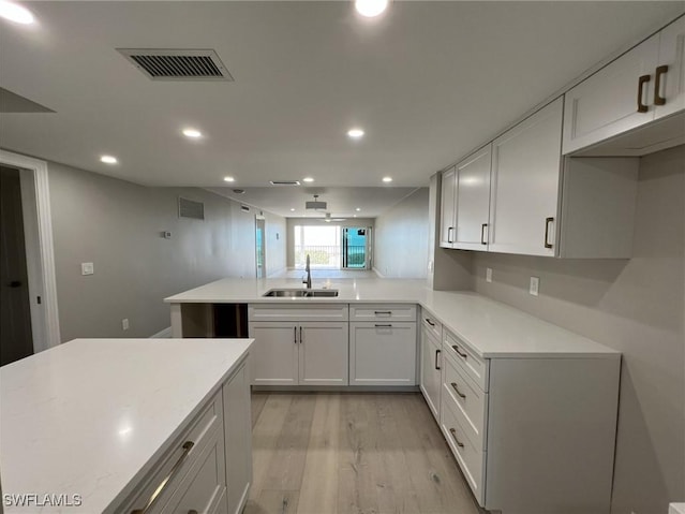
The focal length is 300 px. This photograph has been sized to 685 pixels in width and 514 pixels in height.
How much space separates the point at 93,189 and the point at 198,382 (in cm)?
330

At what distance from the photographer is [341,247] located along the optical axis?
42.0 feet

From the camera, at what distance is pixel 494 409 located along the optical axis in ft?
4.96

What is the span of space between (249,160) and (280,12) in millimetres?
1861

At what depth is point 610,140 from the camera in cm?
120

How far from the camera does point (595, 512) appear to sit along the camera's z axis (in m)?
1.53

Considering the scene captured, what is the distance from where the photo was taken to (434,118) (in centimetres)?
176

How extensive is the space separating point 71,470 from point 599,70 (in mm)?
2214

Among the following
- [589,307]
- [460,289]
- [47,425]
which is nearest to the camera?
[47,425]

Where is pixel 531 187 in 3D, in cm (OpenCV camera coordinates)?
(105, -39, 165)

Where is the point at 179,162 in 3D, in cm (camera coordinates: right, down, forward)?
(-154, -89, 281)

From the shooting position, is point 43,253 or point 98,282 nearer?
point 43,253

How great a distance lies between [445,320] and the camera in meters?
2.07

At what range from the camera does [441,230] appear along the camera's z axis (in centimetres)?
308

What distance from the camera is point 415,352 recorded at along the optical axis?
111 inches

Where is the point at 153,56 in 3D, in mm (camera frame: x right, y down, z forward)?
(-746, -794, 1175)

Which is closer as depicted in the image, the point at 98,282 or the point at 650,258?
the point at 650,258

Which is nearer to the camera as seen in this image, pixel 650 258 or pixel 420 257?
pixel 650 258

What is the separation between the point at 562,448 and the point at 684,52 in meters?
1.73

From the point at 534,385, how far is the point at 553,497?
602mm

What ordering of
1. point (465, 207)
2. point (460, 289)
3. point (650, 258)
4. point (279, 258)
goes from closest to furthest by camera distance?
point (650, 258) < point (465, 207) < point (460, 289) < point (279, 258)

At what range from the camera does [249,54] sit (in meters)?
1.17

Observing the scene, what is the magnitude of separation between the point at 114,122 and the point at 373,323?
246cm
